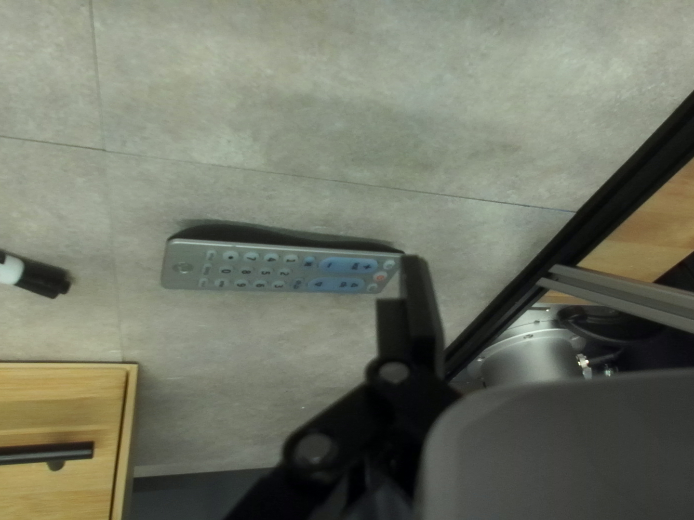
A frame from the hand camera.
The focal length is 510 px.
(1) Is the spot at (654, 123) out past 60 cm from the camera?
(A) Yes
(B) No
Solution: (B) No
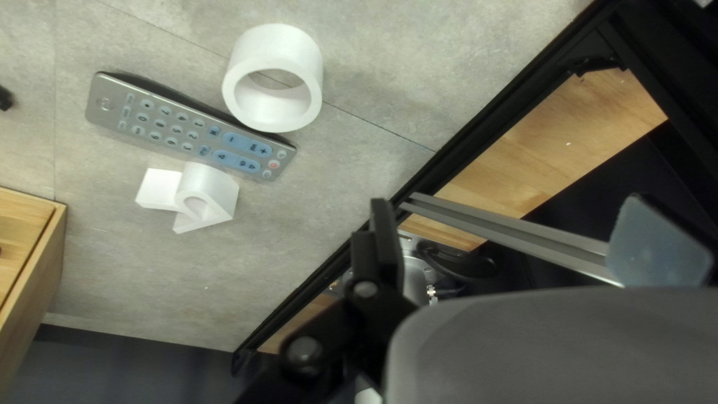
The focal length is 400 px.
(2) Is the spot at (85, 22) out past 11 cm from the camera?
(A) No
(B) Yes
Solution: (B) Yes
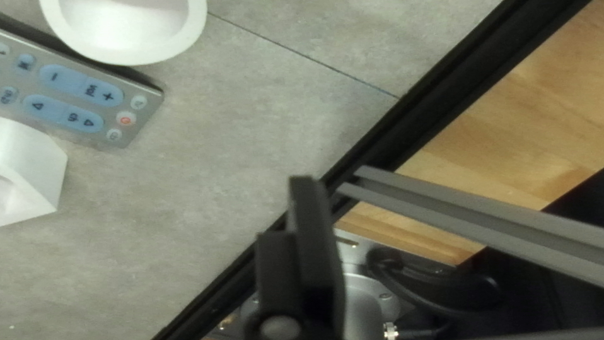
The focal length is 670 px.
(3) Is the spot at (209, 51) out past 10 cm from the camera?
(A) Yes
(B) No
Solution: (A) Yes
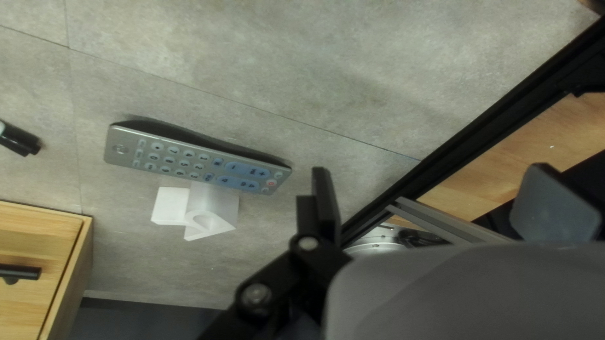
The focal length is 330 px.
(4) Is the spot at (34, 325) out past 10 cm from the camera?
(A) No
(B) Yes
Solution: (B) Yes
